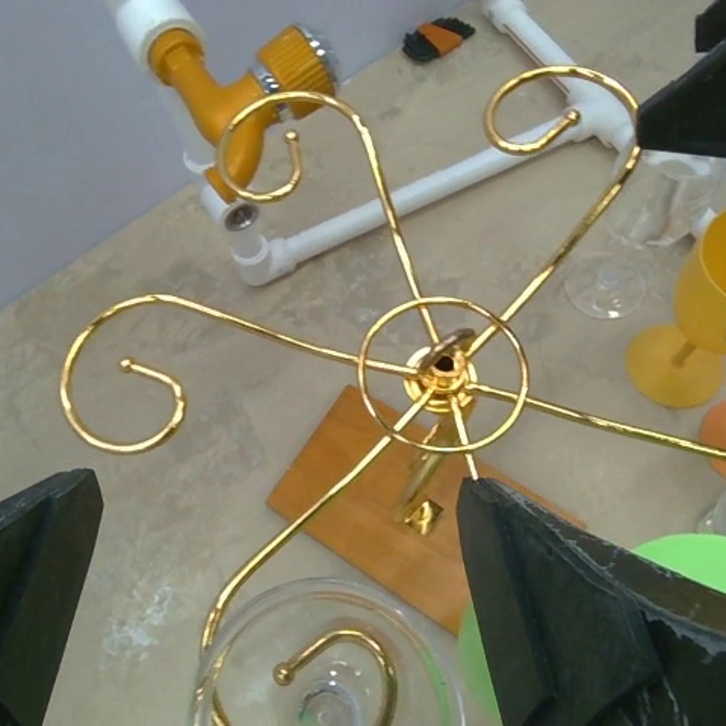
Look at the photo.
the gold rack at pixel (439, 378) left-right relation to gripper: right
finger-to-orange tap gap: 9 inches
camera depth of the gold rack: 8 inches
